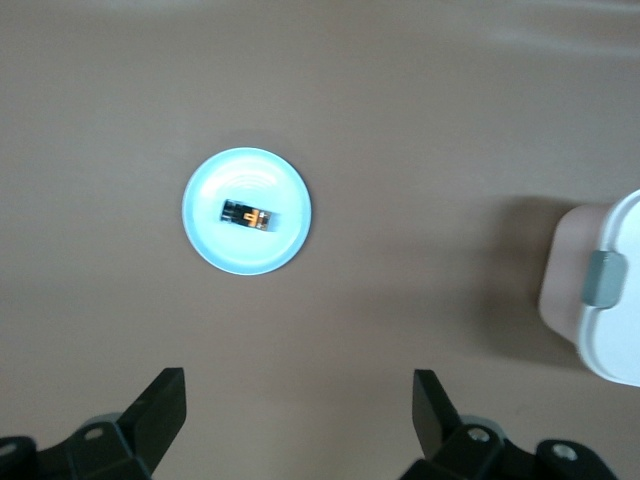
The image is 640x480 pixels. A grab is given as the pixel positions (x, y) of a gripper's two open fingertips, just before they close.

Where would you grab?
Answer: [[245, 196], [249, 233]]

